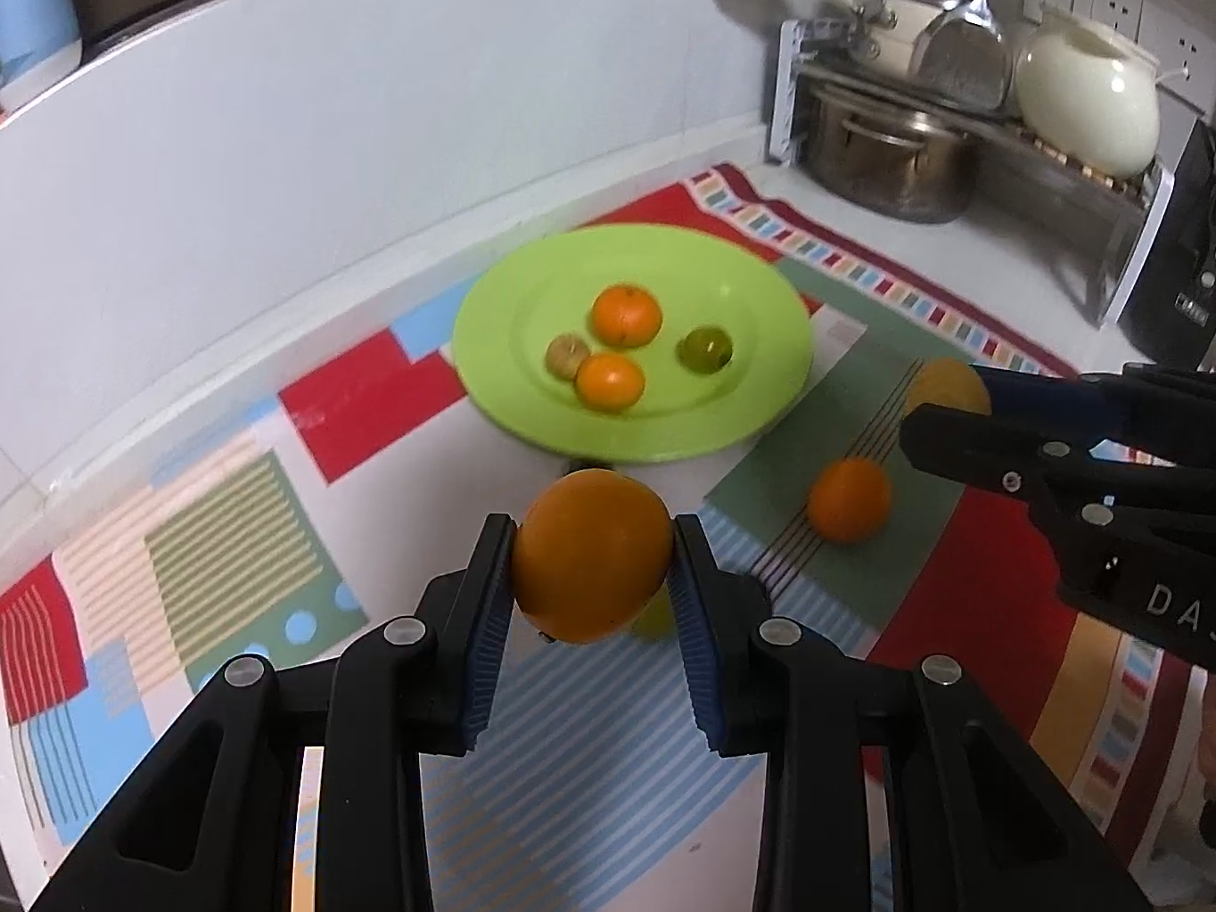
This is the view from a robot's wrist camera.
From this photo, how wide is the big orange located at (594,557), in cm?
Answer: approximately 3.0 cm
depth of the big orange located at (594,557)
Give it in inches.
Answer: approximately 3.7 in
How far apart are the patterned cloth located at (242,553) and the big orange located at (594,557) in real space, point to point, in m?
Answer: approximately 0.242 m
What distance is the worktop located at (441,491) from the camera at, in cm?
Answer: approximately 26.6 cm
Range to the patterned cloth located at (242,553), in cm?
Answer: approximately 23.9 cm
